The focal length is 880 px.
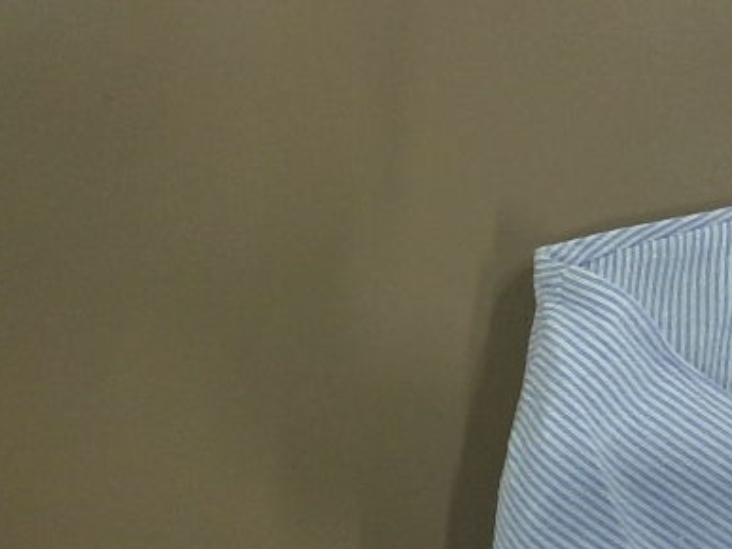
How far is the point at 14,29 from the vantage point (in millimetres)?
264

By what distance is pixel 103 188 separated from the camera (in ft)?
0.839

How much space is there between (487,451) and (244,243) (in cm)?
9.0

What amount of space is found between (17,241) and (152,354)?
5.0cm

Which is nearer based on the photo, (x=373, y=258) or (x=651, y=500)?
(x=651, y=500)

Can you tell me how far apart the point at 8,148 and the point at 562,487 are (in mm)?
181

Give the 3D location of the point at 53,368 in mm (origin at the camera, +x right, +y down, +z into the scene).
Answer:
(-86, 26, 247)

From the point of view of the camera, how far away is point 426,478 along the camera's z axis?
241mm

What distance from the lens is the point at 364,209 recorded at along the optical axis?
25.4 centimetres

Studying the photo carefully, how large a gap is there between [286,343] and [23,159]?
0.302 ft

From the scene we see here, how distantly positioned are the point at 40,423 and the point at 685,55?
21.4 cm

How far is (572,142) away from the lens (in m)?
0.257

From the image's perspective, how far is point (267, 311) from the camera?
0.819ft

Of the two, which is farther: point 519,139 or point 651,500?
point 519,139

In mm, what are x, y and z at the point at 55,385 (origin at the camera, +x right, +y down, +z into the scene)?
(-85, 30, 246)

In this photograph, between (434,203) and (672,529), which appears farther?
(434,203)

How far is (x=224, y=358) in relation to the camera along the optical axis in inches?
9.74

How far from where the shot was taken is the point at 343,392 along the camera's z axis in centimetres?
24.6

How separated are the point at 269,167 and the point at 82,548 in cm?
11.6

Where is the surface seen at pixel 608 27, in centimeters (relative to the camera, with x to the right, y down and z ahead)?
(7.3, -7.5, 26.3)

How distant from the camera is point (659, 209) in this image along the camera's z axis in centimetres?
25.4
